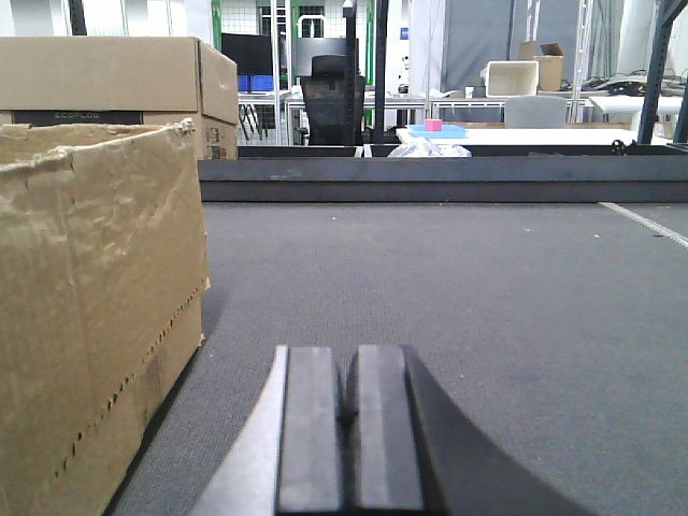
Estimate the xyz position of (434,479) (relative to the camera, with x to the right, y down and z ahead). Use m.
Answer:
(0.012, 0.032, 0.072)

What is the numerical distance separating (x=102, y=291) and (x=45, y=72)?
2.433 feet

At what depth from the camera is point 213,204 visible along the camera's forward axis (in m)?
1.317

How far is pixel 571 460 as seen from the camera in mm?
328

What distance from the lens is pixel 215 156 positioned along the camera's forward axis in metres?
1.569

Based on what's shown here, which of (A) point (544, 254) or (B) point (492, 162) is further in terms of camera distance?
(B) point (492, 162)

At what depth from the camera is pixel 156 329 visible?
0.330 meters

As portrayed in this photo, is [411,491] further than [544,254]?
No

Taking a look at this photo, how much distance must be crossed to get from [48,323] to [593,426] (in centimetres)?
33.6

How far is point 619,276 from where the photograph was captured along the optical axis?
0.628 meters

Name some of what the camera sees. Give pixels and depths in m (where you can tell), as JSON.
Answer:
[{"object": "black chair", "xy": [331, 90]}, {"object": "dark low rail", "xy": [430, 177], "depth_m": 1.055}, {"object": "white bin", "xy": [511, 79]}, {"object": "blue tray", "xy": [435, 131]}]

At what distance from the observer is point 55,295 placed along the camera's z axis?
0.801 feet

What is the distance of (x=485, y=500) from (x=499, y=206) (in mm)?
853

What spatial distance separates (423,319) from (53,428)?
347mm

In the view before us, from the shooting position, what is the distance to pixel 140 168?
14.00 inches

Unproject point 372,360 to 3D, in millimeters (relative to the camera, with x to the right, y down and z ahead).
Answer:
(5, 24, 104)

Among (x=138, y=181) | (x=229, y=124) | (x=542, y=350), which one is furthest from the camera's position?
(x=229, y=124)

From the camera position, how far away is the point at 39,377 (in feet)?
0.788
